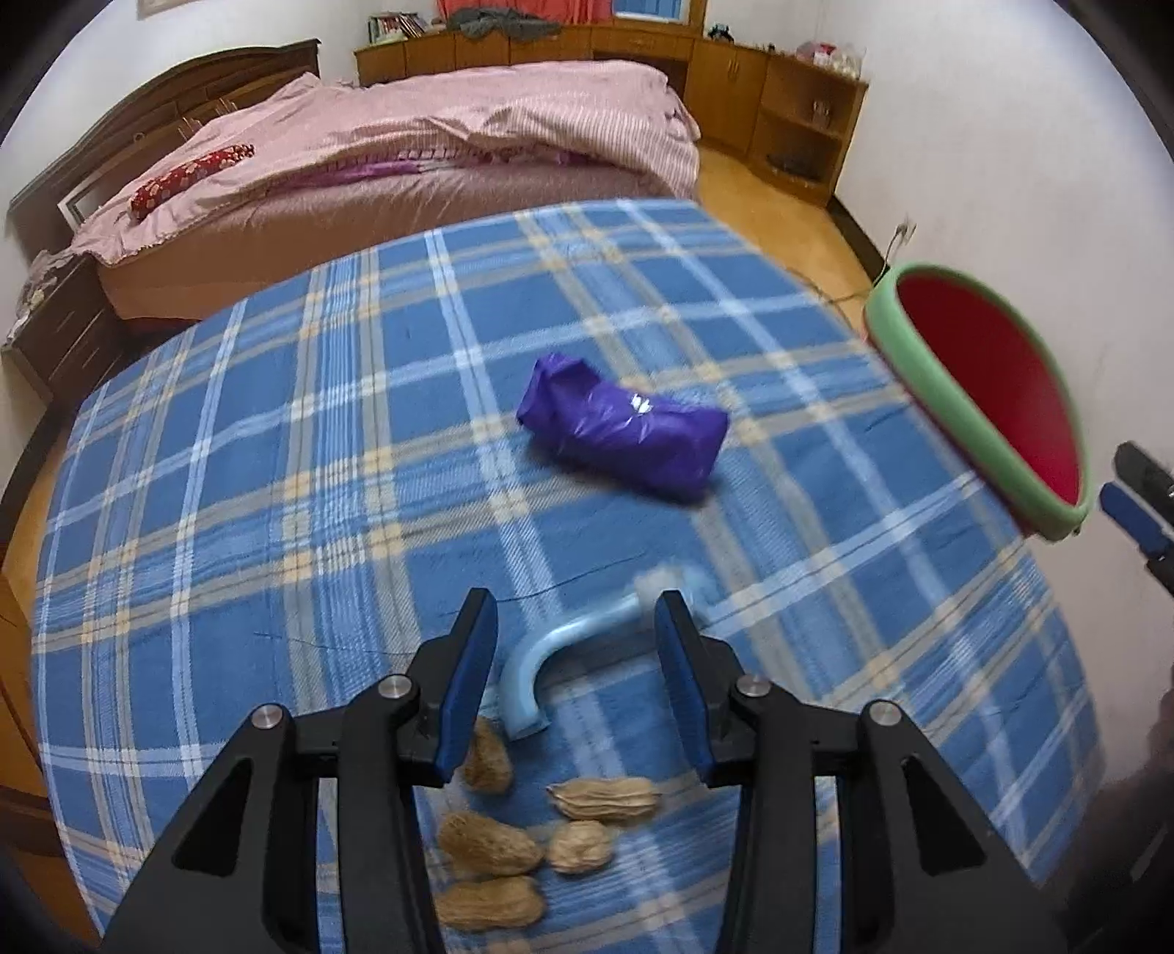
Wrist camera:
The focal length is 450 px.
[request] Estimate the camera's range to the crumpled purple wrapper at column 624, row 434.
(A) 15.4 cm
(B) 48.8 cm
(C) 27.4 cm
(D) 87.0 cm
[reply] (A) 15.4 cm
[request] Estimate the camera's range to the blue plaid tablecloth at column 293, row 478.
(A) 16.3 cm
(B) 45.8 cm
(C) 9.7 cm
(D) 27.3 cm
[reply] (A) 16.3 cm
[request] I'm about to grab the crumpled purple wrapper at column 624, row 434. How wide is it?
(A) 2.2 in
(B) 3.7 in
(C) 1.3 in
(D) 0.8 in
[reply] (C) 1.3 in
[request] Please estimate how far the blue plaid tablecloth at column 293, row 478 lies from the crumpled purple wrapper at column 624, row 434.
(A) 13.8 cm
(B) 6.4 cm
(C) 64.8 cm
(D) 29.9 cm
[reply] (A) 13.8 cm
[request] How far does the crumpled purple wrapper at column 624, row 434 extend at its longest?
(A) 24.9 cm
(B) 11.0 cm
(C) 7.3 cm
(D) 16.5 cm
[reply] (C) 7.3 cm
